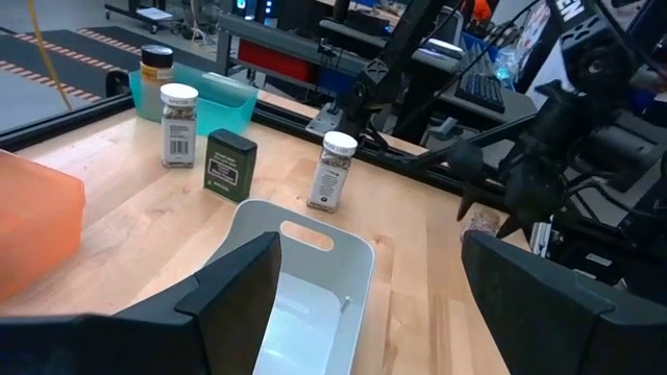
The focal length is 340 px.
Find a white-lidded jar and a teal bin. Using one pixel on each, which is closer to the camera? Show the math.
White-lidded jar: pixel (339, 145), depth ~ 43.4 cm
Teal bin: pixel (232, 93), depth ~ 63.7 cm
Compare the depths: 43.4 < 63.7
Answer: white-lidded jar
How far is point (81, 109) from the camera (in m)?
0.497
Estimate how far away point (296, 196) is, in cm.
50.1
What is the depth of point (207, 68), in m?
3.134
